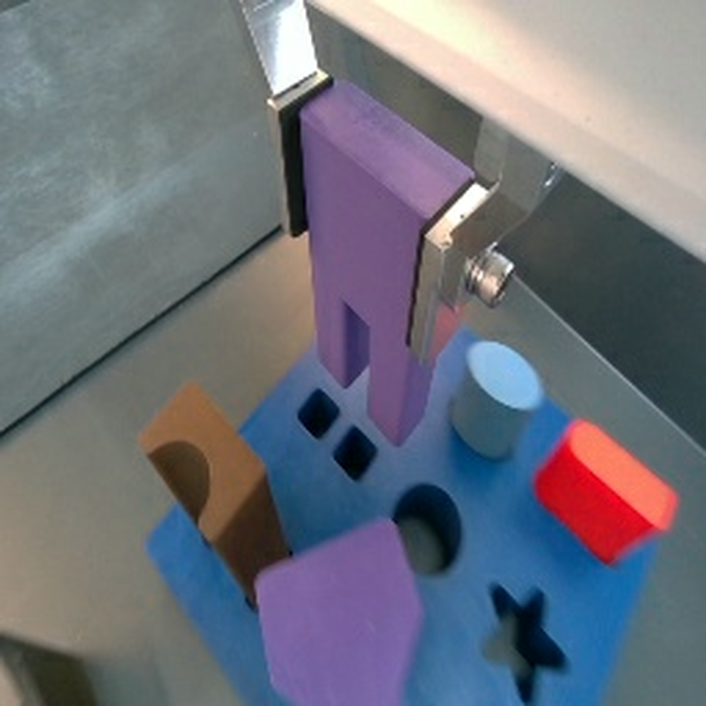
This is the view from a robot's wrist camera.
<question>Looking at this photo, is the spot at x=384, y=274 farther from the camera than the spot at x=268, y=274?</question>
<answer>No</answer>
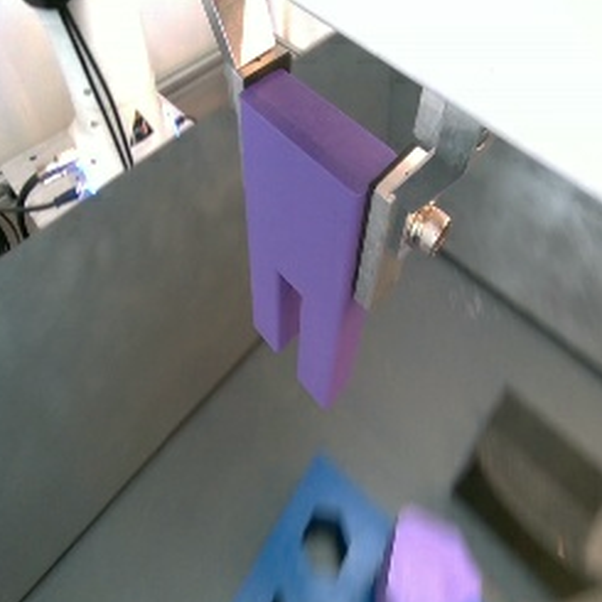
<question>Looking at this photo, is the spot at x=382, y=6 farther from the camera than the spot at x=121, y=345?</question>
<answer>No</answer>
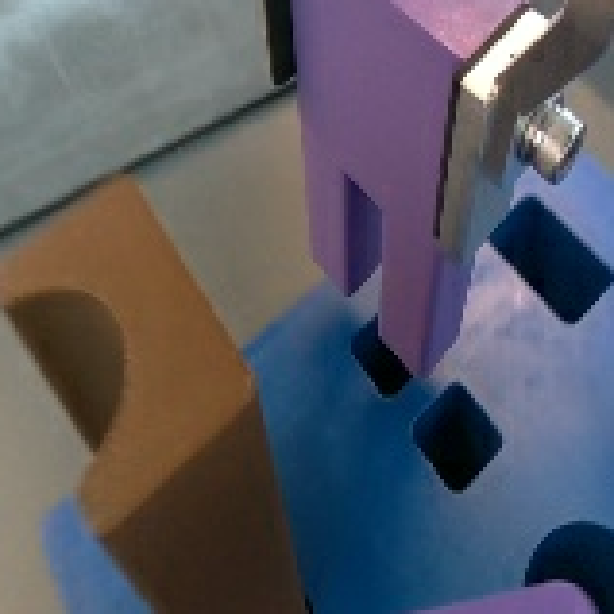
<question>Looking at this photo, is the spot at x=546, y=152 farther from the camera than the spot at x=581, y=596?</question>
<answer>Yes</answer>
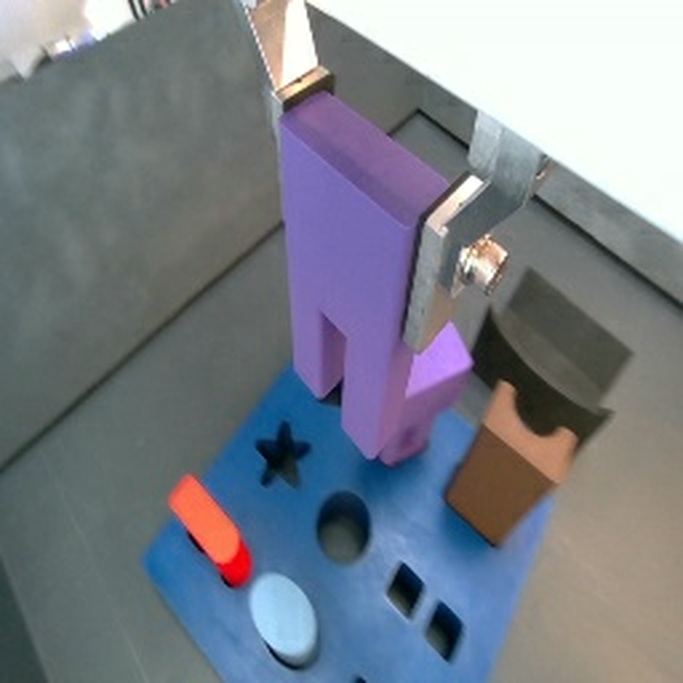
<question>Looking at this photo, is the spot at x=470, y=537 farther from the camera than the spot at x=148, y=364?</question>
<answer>No</answer>
